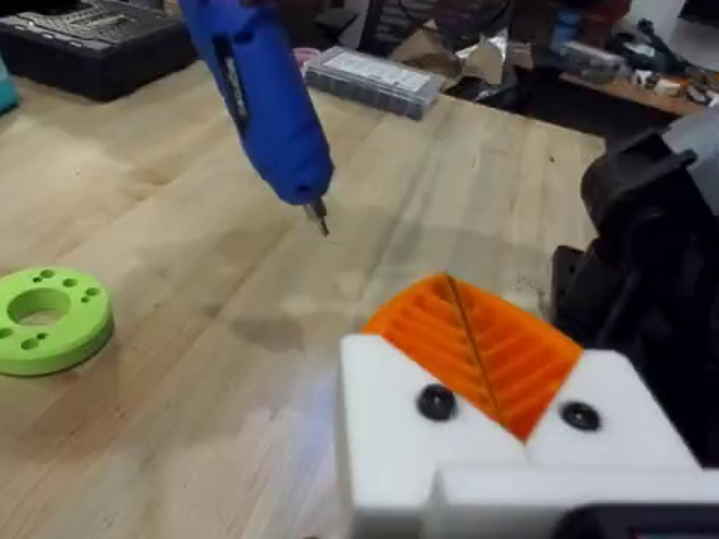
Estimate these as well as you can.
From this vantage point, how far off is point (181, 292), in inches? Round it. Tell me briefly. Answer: I'd say 16 inches.
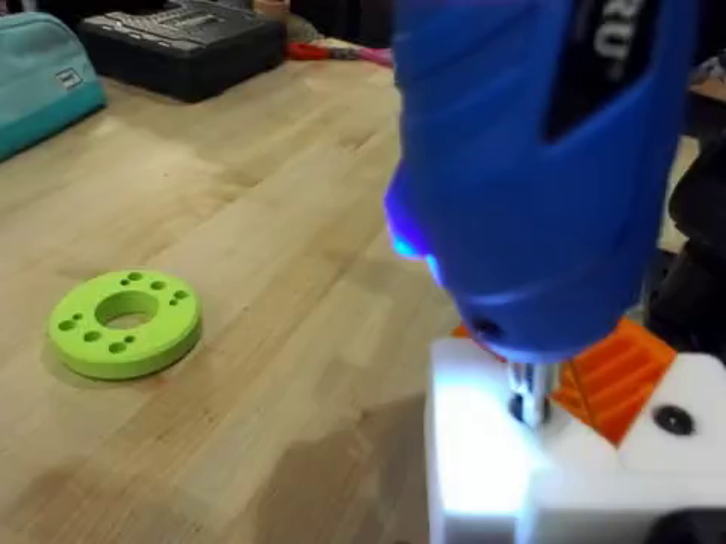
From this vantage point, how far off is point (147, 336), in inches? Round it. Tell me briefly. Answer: I'd say 14 inches.
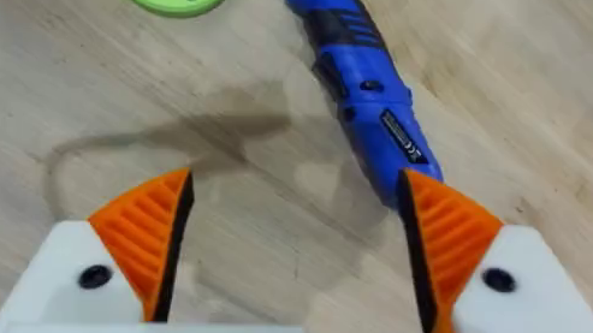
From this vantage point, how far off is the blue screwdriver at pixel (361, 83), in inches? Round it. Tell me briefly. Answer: I'd say 12 inches.
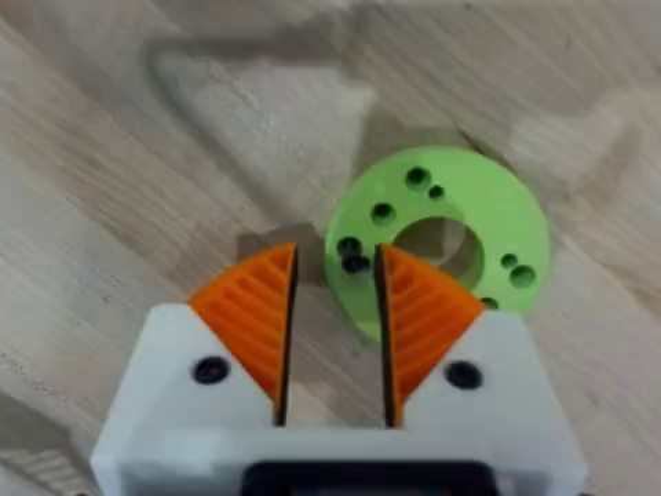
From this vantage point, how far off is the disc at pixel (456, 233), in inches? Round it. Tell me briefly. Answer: I'd say 8 inches.
